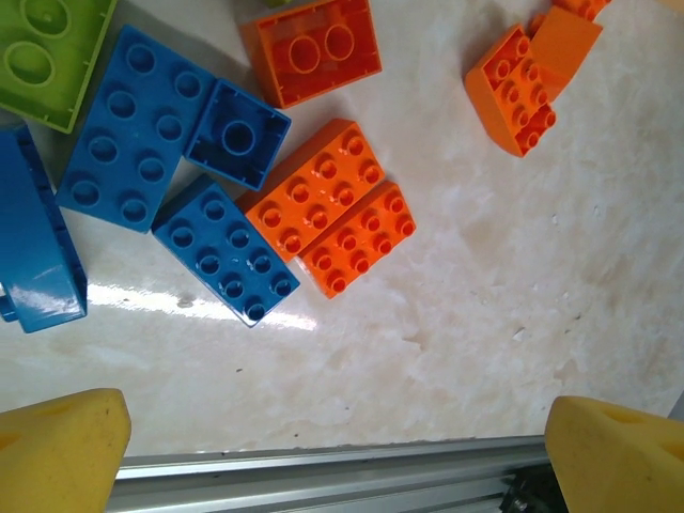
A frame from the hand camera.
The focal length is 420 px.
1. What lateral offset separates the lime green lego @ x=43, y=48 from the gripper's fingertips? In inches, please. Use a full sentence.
The side offset from the fingertips to the lime green lego @ x=43, y=48 works out to 3.6 inches to the left.
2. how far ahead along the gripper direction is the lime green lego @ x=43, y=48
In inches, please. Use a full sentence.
Counting only the direction the gripper points, the lime green lego @ x=43, y=48 is ahead of the jaw tips by 2.9 inches.
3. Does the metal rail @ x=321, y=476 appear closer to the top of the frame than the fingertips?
No.
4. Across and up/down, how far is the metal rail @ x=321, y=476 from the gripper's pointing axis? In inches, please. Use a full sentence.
To center the metal rail @ x=321, y=476 on the tool axis, the gripper moves 0.4 inches to the left and 7.5 inches down.
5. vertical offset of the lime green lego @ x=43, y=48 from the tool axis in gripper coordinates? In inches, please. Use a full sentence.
The up/down offset of the lime green lego @ x=43, y=48 from the tool axis, in the gripper's frame, is 2.9 inches up.
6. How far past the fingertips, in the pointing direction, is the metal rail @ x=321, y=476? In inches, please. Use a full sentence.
Counting only the direction the gripper points, the metal rail @ x=321, y=476 is ahead of the jaw tips by 5.0 inches.
